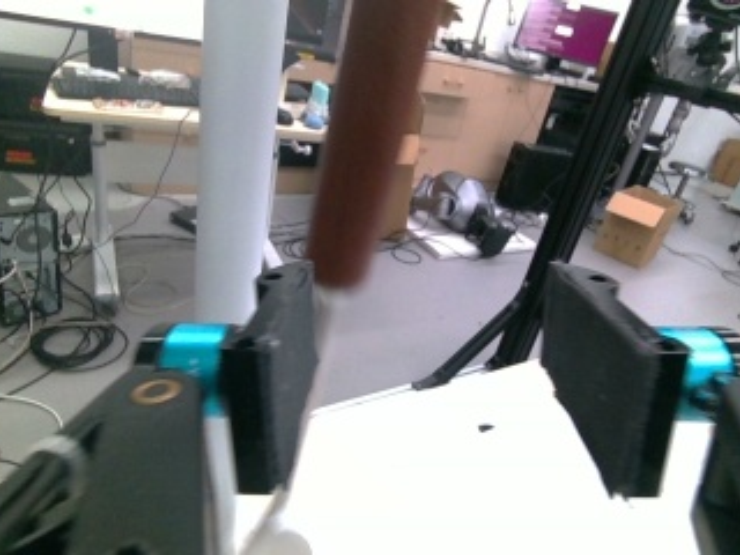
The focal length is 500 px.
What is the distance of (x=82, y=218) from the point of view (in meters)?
2.041

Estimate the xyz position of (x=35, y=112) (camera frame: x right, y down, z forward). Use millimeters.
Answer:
(-1516, -751, 2297)

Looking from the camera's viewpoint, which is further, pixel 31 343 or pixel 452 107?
pixel 452 107

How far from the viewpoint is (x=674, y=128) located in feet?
11.075

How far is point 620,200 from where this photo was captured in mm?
2803

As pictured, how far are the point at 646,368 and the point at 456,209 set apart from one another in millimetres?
2566

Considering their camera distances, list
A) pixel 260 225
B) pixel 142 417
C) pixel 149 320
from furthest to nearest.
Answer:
pixel 149 320 > pixel 260 225 > pixel 142 417

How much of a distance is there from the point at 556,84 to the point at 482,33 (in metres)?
0.605

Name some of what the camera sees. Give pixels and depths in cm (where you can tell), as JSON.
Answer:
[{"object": "stick", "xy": [371, 139]}, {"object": "white column", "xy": [239, 151], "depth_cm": 12.9}]

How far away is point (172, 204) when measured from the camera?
7.726 ft

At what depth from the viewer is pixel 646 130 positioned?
129.11 inches

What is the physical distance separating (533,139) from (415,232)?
1449 millimetres

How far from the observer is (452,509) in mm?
434

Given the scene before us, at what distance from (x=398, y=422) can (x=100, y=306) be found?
1.390 metres

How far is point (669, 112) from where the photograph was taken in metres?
3.463

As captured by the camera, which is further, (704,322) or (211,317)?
(704,322)

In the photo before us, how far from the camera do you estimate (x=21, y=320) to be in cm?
145.2

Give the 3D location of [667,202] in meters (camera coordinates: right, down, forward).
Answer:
(1.702, -0.431, 2.819)
